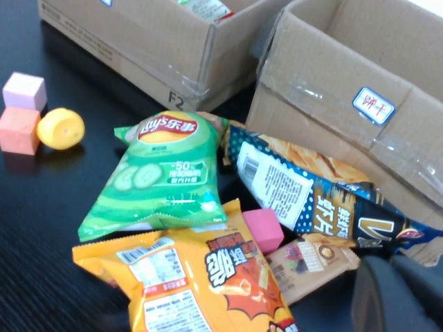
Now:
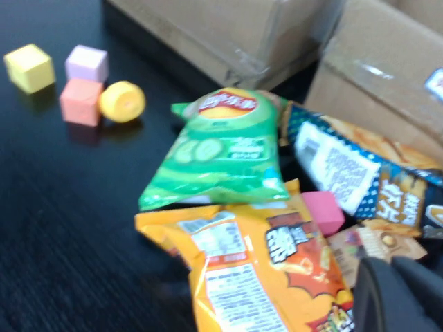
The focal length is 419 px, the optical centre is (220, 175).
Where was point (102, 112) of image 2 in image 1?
[40, 140]
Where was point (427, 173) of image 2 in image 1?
[356, 188]
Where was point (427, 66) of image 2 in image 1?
[352, 87]
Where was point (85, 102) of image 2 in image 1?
[22, 131]
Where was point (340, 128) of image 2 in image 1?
[276, 148]
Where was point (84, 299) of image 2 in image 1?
out of view
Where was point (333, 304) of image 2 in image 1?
[270, 324]
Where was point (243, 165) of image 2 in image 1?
[182, 190]
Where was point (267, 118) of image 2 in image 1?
[206, 141]
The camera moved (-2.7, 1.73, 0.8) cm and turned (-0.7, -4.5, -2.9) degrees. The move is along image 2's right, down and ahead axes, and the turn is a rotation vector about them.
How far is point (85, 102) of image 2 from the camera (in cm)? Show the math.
In image 1: (22, 131)
Lens distortion: small
Without the rotation = (22, 131) rotated by (0.7, 4.5, 2.9) degrees = (63, 119)
Shift in x = 63 - 85 = -22 px
Pixels from centre = 63 - 220 = -157 px
Depth = (focal length * move right - pixels from centre * move ahead) / shift = (419 * (-2.7) - (-157) * 0.8) / (-22) = (-1131.3 - (-125.6)) / (-22) = -1005.7 / (-22) = 45.7 cm
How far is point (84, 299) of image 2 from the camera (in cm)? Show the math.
In image 1: out of view, so can't triangulate
Depth ~ 36.6 cm
